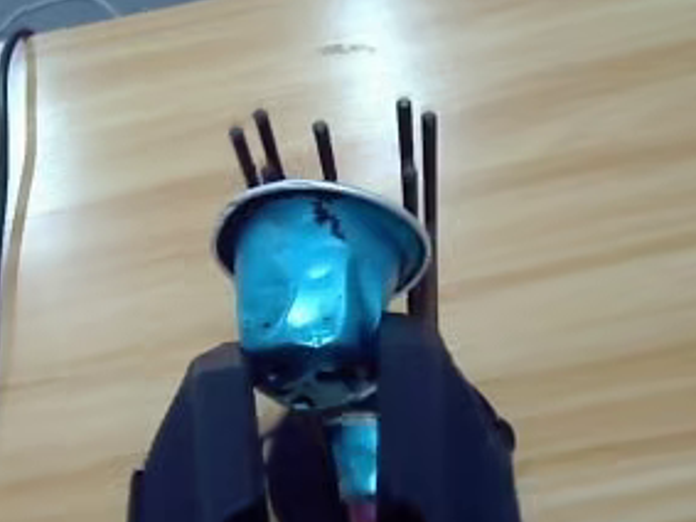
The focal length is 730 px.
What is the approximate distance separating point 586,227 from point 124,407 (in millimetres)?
258

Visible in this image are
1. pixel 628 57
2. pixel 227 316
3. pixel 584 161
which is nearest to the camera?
pixel 227 316

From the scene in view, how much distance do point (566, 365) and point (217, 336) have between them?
0.18 meters

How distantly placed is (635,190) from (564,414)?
139 millimetres

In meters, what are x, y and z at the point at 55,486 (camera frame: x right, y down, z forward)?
(-0.142, 0.109, 0.339)

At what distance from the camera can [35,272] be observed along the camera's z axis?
0.41m

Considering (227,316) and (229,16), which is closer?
(227,316)

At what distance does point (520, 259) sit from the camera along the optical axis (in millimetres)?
389

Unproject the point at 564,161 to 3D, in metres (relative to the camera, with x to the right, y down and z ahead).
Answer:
(0.120, -0.054, 0.424)

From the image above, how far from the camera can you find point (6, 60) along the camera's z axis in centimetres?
50.0

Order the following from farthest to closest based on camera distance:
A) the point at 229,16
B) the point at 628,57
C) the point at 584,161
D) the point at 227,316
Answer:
the point at 229,16 → the point at 628,57 → the point at 584,161 → the point at 227,316

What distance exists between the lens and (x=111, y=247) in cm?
41.9

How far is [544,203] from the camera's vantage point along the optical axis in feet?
1.34

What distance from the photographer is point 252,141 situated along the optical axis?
45.4 cm

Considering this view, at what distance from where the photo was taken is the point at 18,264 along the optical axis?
0.42 m

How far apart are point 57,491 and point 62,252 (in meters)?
0.14

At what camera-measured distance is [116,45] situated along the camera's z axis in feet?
1.69

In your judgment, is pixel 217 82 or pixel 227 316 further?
pixel 217 82

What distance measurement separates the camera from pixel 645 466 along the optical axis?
32.1cm

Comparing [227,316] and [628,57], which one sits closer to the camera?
[227,316]

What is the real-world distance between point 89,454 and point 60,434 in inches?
0.80

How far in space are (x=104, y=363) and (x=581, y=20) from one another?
0.35m

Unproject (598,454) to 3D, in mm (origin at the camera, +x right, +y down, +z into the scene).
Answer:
(114, 87, 325)
